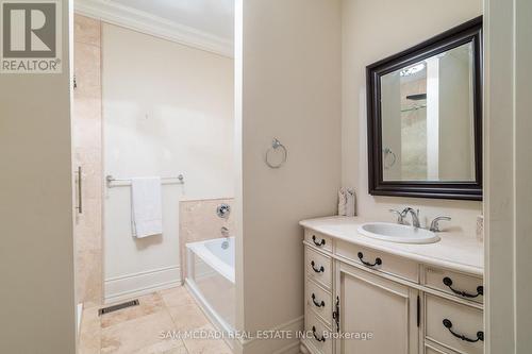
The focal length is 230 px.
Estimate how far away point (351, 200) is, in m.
1.785
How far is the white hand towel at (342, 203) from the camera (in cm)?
180.1
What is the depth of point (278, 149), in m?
1.546
